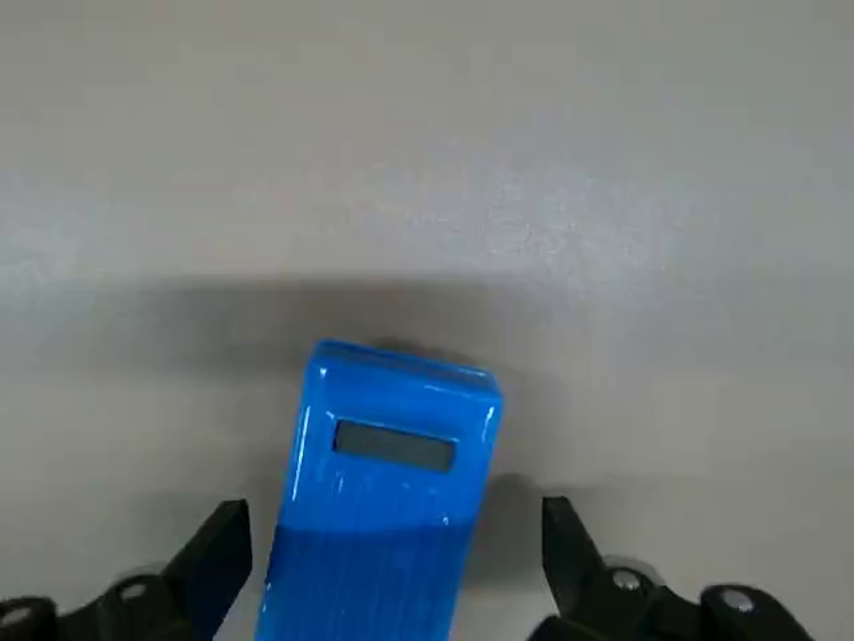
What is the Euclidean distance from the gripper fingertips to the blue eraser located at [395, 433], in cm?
3.7
